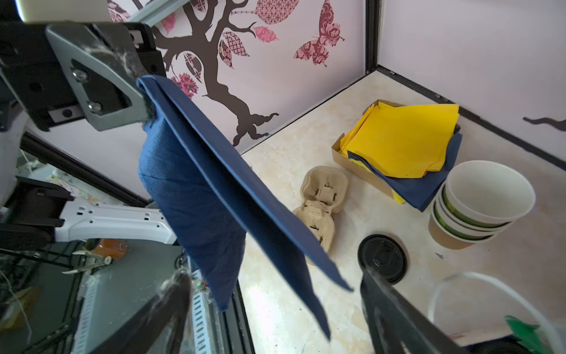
Which border of the frame, left or right, lies nearest the loose black lid?
1. right
2. left
Answer: 1
Seen from the wrist camera, if a straight sideways move brings the gripper against the loose black lid, which side of the loose black lid, right or left, gets touched?
1. left
2. right
Answer: 1
If horizontal pixel positions are counted from the image's left edge, is the cardboard cup carrier's value smaller or larger than the gripper's?
1. larger
2. smaller
Answer: 1
